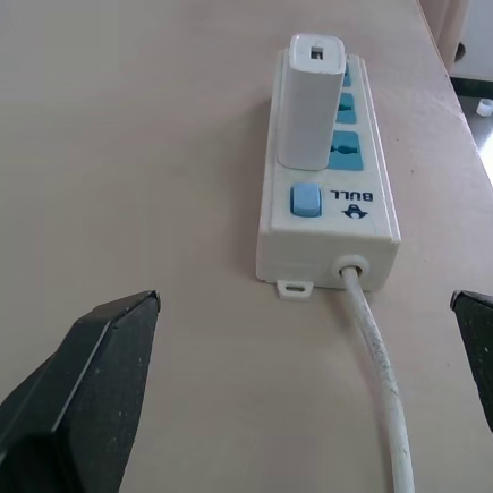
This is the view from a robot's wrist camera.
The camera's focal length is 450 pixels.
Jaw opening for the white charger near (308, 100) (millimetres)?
Somewhere near 23 mm.
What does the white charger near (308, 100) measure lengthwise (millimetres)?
55 mm end to end.
